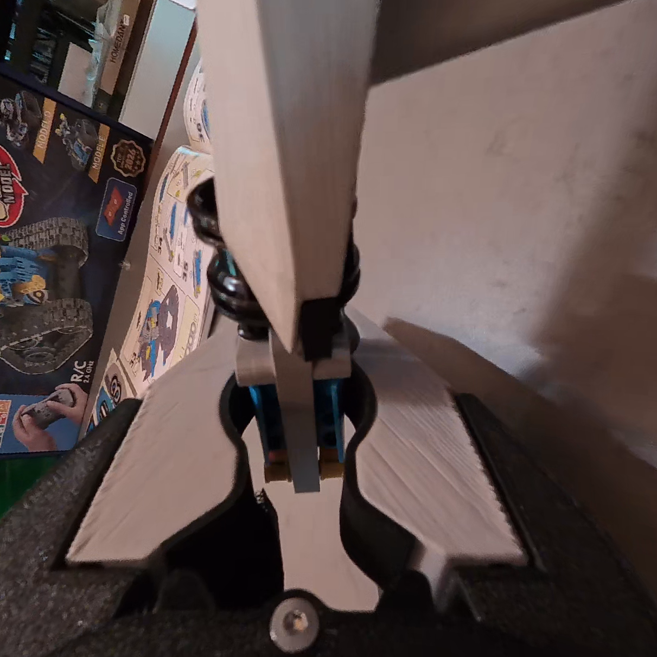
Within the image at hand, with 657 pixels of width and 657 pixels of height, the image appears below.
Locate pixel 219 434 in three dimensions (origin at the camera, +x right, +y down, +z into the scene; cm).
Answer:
(-2.1, 2.0, 8.1)

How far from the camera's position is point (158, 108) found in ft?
1.341

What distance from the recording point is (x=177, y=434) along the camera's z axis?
8.0cm

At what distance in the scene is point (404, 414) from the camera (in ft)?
0.290

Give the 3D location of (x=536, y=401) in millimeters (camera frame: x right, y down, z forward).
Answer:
(54, 19, 118)

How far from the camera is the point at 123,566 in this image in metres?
0.059

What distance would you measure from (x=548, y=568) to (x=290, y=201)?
61 millimetres

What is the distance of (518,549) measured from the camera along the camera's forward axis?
0.213ft

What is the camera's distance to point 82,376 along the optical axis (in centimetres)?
41.3

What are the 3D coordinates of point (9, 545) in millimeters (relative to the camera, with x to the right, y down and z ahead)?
(-47, 32, 60)

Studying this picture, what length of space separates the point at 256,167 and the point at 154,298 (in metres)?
0.297

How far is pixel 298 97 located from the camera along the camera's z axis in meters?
0.043

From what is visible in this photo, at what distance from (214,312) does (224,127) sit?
217mm

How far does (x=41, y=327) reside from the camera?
0.376 metres

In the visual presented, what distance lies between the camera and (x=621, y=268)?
0.359 ft
